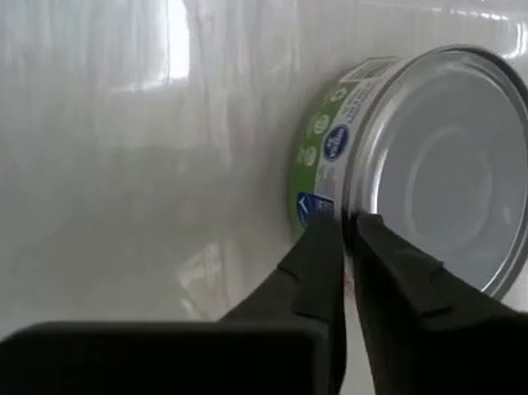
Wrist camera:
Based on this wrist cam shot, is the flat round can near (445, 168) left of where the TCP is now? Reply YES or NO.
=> NO
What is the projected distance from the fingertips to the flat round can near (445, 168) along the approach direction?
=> 2.2 cm along the approach axis.
